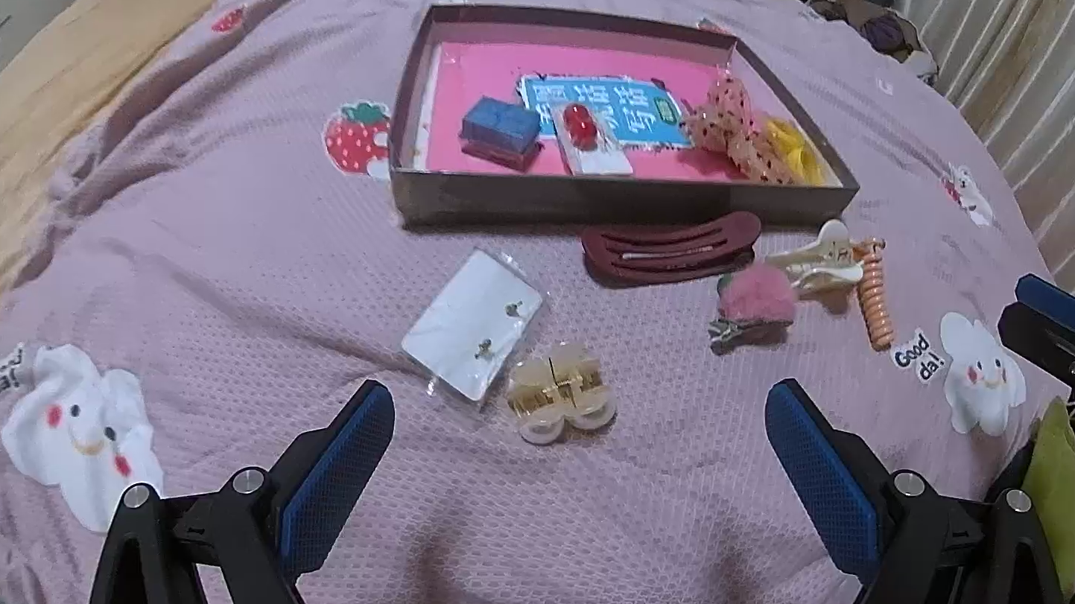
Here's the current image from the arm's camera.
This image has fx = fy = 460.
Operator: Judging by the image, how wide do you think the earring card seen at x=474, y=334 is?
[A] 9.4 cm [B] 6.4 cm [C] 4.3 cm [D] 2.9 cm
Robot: C
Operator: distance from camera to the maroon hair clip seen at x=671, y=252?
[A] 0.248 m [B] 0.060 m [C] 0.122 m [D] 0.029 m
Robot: A
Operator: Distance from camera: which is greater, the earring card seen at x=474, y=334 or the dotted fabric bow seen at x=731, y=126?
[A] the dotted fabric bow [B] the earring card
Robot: A
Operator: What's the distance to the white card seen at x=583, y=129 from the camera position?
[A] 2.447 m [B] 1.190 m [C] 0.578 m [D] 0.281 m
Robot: D
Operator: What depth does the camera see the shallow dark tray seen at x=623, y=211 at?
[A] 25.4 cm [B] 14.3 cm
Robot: A
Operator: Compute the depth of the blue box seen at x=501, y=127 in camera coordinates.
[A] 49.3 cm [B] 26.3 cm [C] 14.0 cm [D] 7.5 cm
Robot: B
